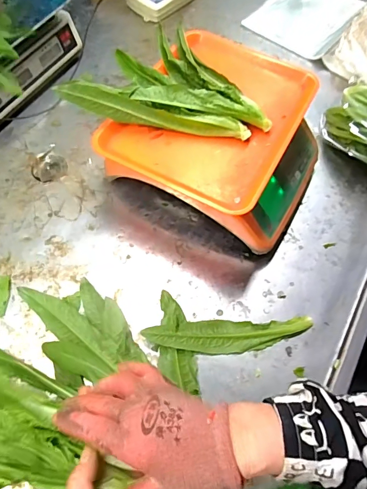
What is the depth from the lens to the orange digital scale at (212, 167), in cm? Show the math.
Edge pixels: (101, 122), (289, 220)
Actual span across the view ≈ 32.7 cm
Span in pixels = sqrt((289 - 101)^2 + (220 - 122)^2) = 212 px
Focal length ≈ 380 px
Distance = focal length * actual span / span in pixels = 380 * 32.7 / 212 = 58.6 cm
